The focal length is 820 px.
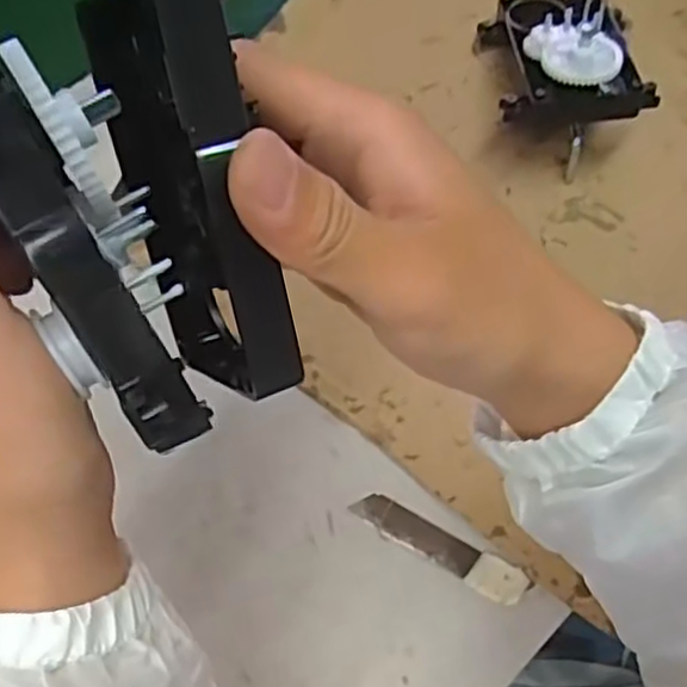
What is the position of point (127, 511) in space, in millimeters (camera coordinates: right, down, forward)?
(-111, 87, 416)

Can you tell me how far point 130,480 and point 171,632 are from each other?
173mm

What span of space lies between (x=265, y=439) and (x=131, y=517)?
80 mm

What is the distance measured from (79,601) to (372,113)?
15.6cm

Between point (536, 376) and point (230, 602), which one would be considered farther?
point (230, 602)

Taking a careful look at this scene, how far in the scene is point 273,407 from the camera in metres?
0.439

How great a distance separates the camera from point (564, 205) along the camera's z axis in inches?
19.29

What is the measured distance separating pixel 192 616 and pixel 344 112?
0.271 m

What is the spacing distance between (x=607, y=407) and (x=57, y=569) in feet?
0.552

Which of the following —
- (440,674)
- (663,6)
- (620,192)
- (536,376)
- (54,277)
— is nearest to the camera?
(54,277)

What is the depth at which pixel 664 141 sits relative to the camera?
0.505 metres

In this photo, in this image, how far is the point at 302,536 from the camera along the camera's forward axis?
42.2 centimetres

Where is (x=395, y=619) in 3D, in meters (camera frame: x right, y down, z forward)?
(0.027, 0.143, 0.405)

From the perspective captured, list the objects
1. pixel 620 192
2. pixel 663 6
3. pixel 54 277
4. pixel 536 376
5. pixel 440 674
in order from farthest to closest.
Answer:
pixel 663 6, pixel 620 192, pixel 440 674, pixel 536 376, pixel 54 277

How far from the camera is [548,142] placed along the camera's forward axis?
1.650 feet

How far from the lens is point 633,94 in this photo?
46.6 centimetres

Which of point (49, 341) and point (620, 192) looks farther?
point (620, 192)

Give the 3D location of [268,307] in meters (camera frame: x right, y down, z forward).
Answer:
(-0.019, -0.008, 0.218)

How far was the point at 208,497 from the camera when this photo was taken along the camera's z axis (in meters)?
0.427

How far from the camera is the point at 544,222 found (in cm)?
48.3

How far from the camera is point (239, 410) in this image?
1.430ft

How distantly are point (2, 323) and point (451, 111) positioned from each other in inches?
14.60

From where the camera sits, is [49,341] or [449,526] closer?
[49,341]
